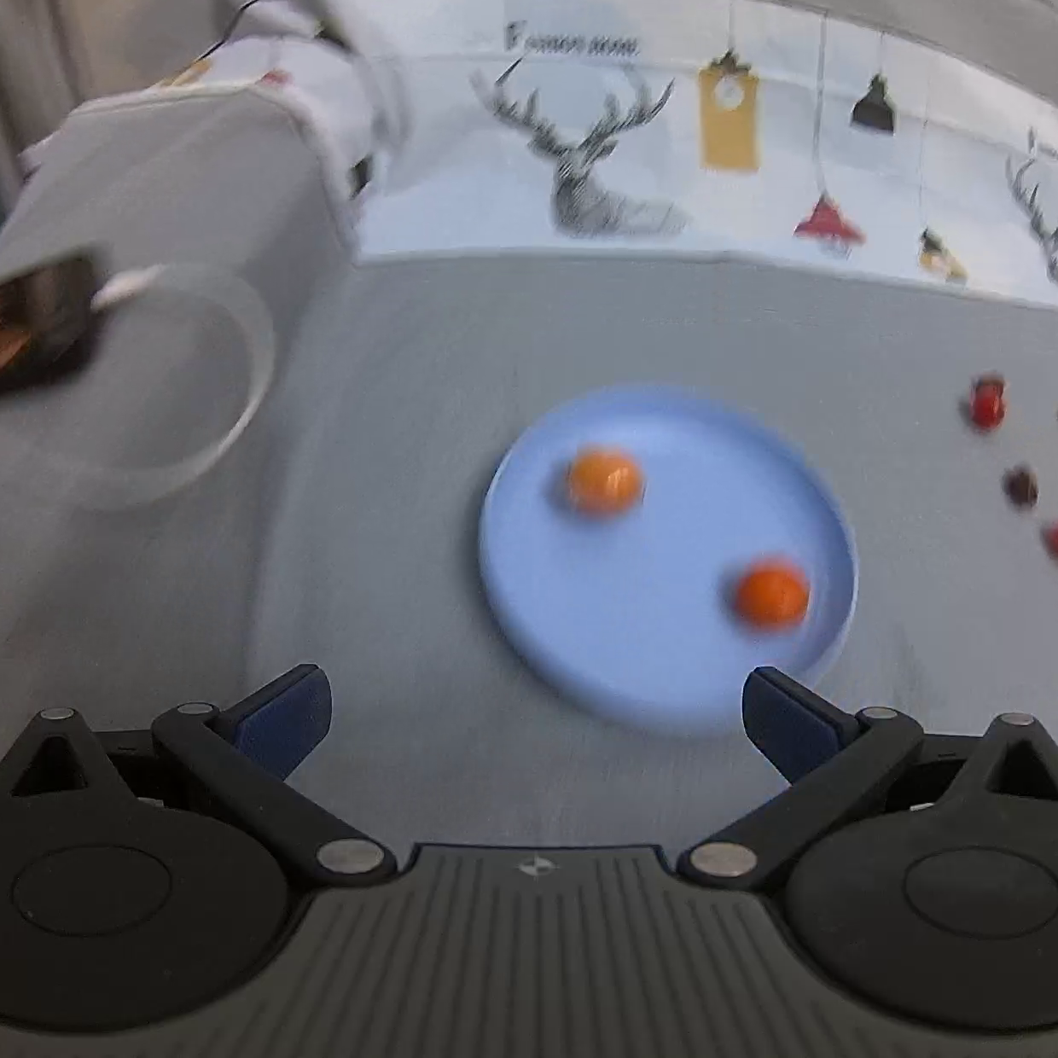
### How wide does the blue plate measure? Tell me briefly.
Measured across, the blue plate comes to 20.2 centimeters.

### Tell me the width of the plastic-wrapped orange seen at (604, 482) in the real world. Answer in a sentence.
To fit around the plastic-wrapped orange seen at (604, 482), the fingers should spread 4.2 centimeters.

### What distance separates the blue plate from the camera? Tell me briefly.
The blue plate is at a depth of 31.7 centimeters.

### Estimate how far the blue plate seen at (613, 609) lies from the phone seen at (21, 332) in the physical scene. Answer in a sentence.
The straight-line distance between the phone seen at (21, 332) and the blue plate seen at (613, 609) is 30.2 centimeters.

